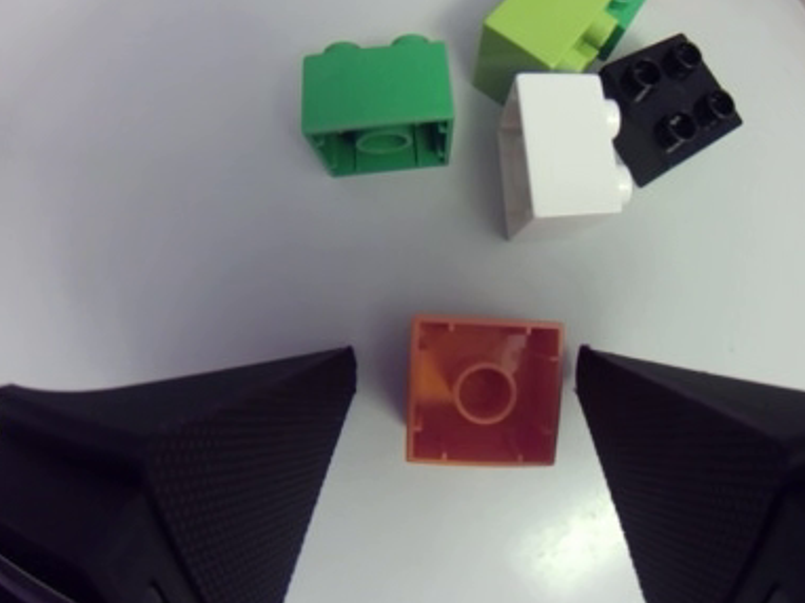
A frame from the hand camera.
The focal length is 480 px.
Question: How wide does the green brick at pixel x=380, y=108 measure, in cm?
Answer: 3.1cm

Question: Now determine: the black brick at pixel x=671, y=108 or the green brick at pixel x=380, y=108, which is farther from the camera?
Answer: The black brick

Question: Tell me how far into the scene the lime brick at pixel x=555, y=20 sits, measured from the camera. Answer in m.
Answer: 0.101m

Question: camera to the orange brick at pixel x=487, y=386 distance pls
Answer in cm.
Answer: 10.0cm

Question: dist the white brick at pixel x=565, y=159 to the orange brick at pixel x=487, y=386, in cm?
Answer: 5.1cm

